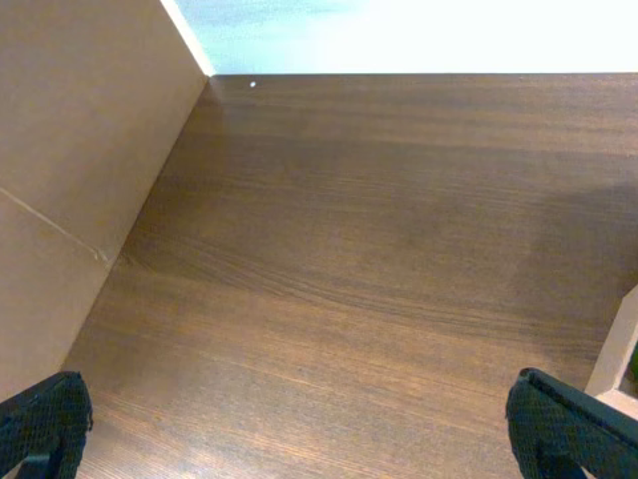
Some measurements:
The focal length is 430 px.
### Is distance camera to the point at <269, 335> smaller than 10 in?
No

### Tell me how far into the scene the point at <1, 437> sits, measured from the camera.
2.6 in

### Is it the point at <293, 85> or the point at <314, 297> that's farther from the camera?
The point at <293, 85>

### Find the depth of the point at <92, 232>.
25.3 in

